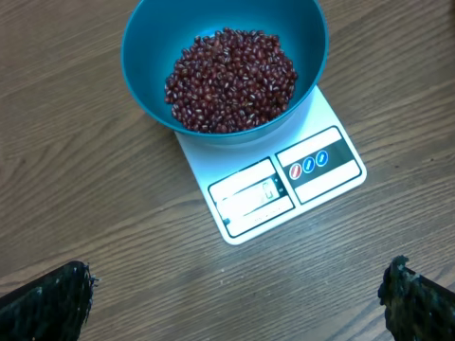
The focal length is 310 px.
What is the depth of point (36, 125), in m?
0.358
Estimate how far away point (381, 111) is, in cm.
32.7
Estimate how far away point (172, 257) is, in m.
0.303
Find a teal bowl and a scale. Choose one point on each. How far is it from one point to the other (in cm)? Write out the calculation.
Teal bowl: pixel (167, 22), depth ≈ 28.7 cm
Scale: pixel (270, 176), depth ≈ 29.7 cm
Gap across the image ≈ 17.5 cm
Depth gap = 29.7 - 28.7 = 1.0 cm
Total distance = sqrt(gap across the image^2 + depth gap^2) = sqrt(17.5^2 + 1.0^2) = 17.5 cm
